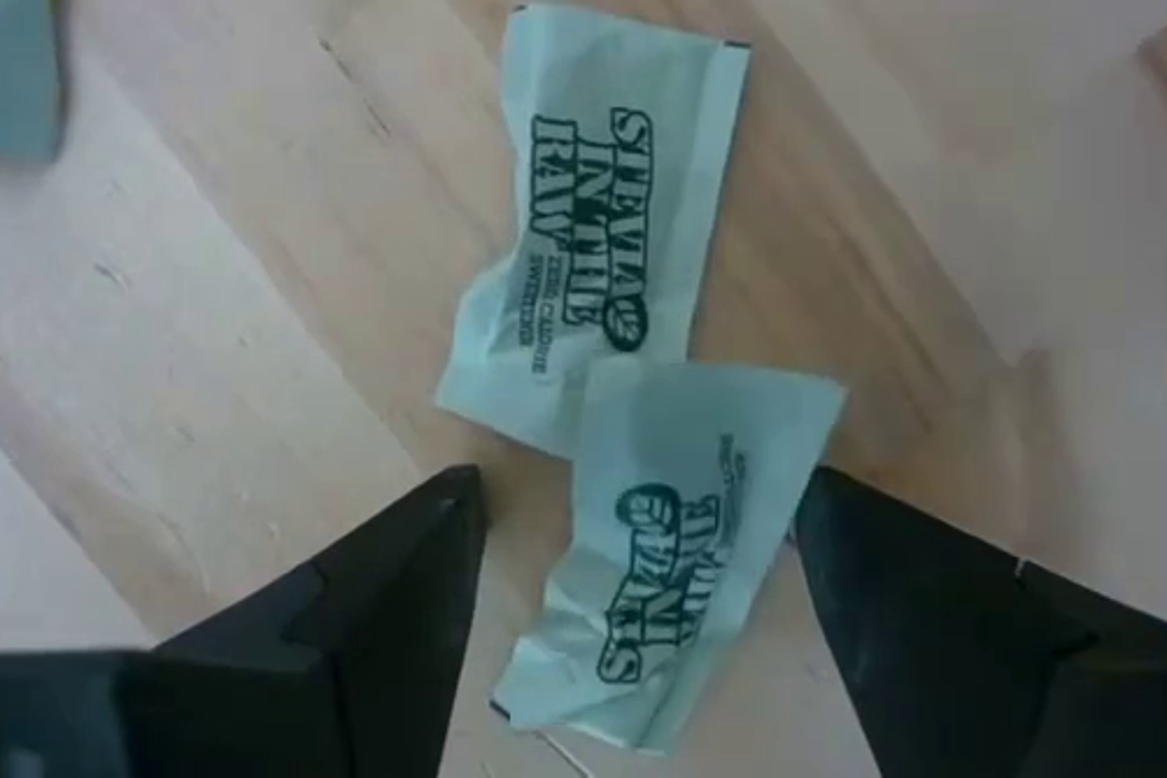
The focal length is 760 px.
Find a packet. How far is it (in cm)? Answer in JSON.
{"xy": [620, 87], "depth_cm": 9.9}
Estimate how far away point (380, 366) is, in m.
0.103
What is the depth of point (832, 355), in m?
0.105
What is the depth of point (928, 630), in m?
0.073
